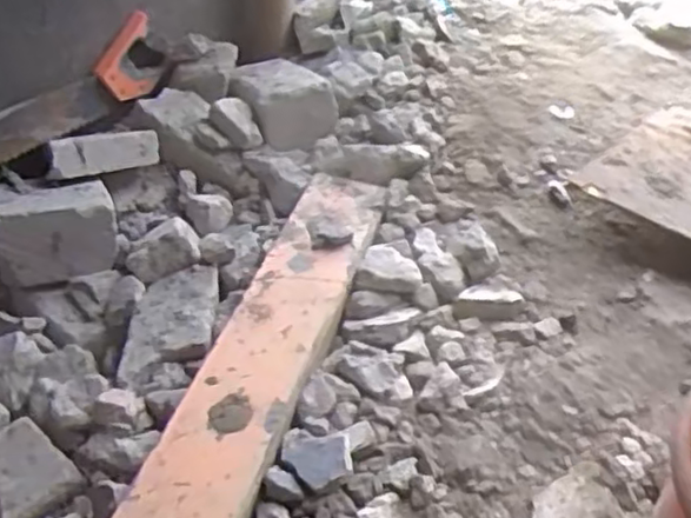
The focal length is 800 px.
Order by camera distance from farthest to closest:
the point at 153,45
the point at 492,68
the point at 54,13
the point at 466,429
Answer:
the point at 492,68
the point at 153,45
the point at 54,13
the point at 466,429

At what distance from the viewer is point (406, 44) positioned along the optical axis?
1.32 m

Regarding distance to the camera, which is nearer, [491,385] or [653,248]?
[491,385]

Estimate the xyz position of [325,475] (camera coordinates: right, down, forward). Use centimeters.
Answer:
(-2.0, 21.8, 80.9)

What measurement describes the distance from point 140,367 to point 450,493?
36.7 centimetres

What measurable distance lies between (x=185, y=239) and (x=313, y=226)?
17.0cm

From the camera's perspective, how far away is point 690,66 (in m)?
1.32

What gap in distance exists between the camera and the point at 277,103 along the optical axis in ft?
3.76

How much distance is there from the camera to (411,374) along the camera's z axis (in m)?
0.90

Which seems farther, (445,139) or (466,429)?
(445,139)

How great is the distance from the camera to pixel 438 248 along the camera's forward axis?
40.86 inches

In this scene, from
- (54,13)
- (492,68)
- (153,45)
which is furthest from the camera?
(492,68)

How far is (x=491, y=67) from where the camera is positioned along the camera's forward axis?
1.29 meters

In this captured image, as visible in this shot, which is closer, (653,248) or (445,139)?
(653,248)

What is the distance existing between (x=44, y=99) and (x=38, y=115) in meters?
0.02

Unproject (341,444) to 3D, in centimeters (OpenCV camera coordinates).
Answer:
(-0.4, 19.0, 82.0)

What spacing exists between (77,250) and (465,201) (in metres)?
0.51

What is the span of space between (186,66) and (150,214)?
264mm

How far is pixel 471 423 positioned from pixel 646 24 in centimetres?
87.0

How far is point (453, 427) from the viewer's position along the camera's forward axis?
33.65 inches

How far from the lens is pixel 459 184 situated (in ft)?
3.67

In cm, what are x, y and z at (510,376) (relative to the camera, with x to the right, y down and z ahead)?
(18.5, 13.2, 90.7)

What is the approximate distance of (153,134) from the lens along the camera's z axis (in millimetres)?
1086
